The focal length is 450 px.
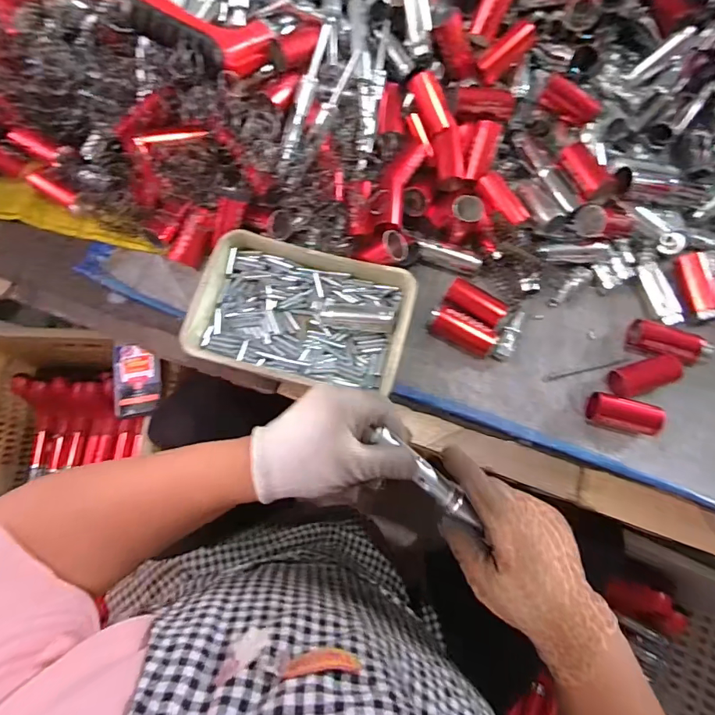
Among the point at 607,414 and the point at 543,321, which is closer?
the point at 607,414

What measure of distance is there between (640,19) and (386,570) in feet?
2.396

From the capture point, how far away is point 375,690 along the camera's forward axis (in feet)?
0.748

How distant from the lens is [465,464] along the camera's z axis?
34.1cm

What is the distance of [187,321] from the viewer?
429 mm

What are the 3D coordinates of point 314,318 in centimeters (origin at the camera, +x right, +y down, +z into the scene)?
(-4.4, -4.0, 46.1)

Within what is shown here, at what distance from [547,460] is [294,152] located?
40.0cm

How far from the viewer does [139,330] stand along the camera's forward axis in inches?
18.39

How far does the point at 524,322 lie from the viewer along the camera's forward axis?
0.468m

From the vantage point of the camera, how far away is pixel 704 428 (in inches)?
17.63

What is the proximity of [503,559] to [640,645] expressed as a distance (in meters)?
0.713

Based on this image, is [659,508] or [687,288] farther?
[687,288]

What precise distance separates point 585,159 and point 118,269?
0.501 m

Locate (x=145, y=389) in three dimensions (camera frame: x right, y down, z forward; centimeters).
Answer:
(-33.6, 5.0, 71.5)

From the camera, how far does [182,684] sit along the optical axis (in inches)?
8.57

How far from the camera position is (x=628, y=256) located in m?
0.482

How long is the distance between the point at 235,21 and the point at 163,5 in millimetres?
72

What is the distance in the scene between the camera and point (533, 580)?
0.309 m

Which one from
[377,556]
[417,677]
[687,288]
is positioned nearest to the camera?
[417,677]

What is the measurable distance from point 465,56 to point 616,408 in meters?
0.404

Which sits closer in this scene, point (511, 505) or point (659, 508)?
point (511, 505)

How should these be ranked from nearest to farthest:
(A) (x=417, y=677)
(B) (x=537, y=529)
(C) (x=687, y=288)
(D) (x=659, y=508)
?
(A) (x=417, y=677) < (B) (x=537, y=529) < (D) (x=659, y=508) < (C) (x=687, y=288)

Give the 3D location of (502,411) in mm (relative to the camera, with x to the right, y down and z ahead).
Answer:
(140, 52, 436)
